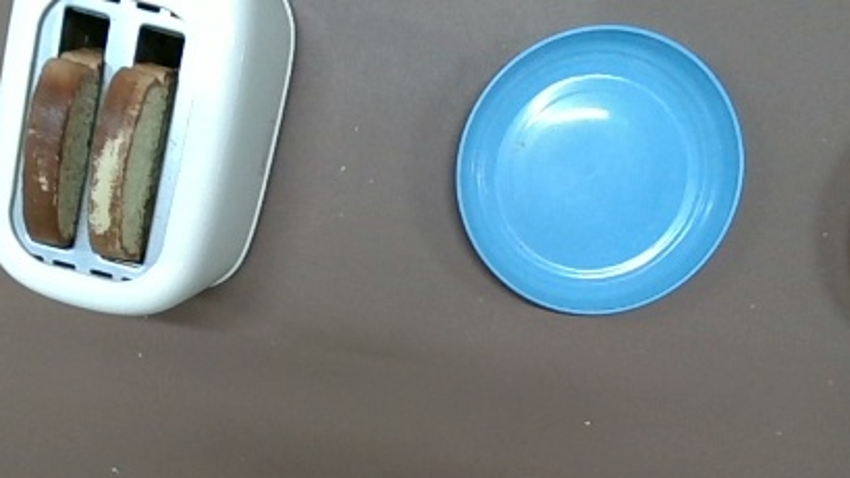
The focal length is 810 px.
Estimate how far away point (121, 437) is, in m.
0.655
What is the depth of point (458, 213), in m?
0.599
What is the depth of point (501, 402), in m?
0.629
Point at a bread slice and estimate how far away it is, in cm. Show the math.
Position in the image: (138, 98)
Edge pixels: (108, 258), (144, 64)
Size in the image = √((144 − 108)² + (258 − 64)²) = 197 px
Physical size ≈ 10.3 cm
Distance from the camera = focal length × physical size ÷ size in the image = 810 × 10.3 ÷ 197 = 42.4 cm
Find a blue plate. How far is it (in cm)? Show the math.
Position in the image: (601, 146)
Edge pixels: (458, 169), (742, 169)
Size in the image = 742 − 458 = 284 px
Physical size ≈ 19.7 cm
Distance from the camera = focal length × physical size ÷ size in the image = 810 × 19.7 ÷ 284 = 56.2 cm
